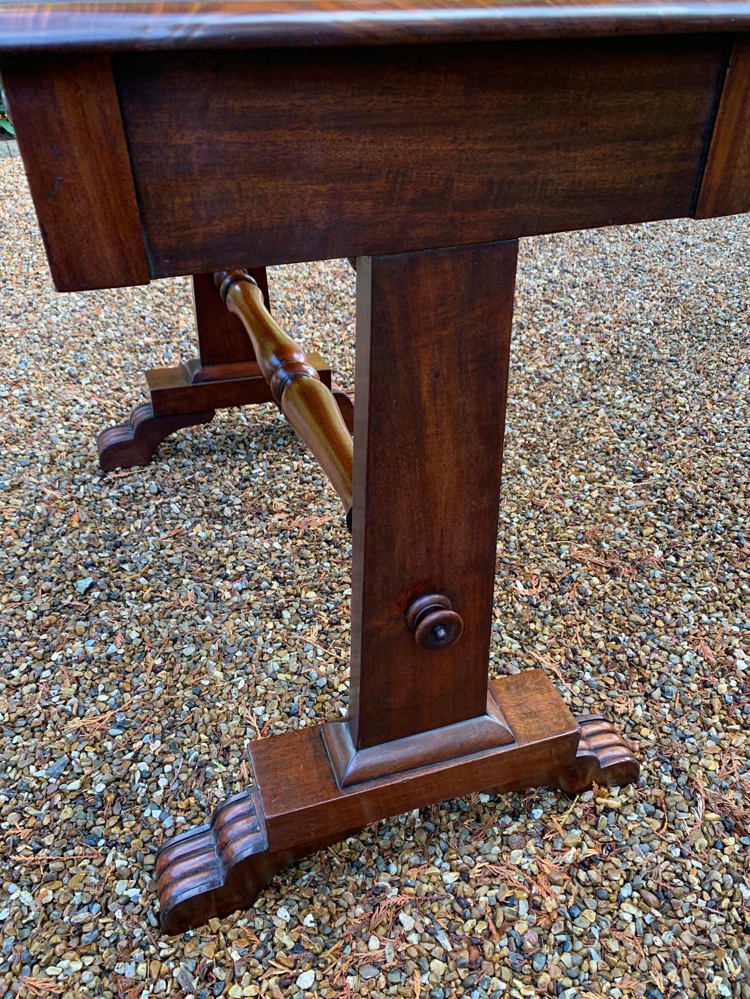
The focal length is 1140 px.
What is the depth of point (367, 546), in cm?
95.8
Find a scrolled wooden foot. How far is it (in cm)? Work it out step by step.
Position in the image: (214, 866)
Endpoints: (161, 925), (261, 812)
Size in pixels = √((261 - 161)² + (925 - 812)²) = 151 px
Real size ≈ 14.4 cm
Distance = focal length × real size / size in pixels = 1140 × 14.4 / 151 = 108.7 cm
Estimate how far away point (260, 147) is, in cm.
75.2
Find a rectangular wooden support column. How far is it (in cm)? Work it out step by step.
Position in the image: (425, 480)
Endpoints: (405, 736), (441, 253)
Size in pixels = √((441 - 405)² + (736 - 253)²) = 484 px
Real size ≈ 40.2 cm
Distance = focal length × real size / size in pixels = 1140 × 40.2 / 484 = 94.7 cm
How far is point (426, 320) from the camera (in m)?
0.868
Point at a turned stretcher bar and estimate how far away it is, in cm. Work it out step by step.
Position in the image: (292, 383)
Endpoints: (228, 271), (350, 529)
Size in pixels = √((350 - 228)² + (529 - 271)²) = 285 px
Real size ≈ 34.4 cm
Distance = focal length × real size / size in pixels = 1140 × 34.4 / 285 = 137.6 cm
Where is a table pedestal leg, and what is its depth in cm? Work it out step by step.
Position in the image: (407, 601)
Endpoints: (247, 906), (487, 247)
Size in pixels = √((487 - 247)² + (906 - 247)²) = 701 px
Real size ≈ 63.8 cm
Distance = focal length × real size / size in pixels = 1140 × 63.8 / 701 = 103.8 cm
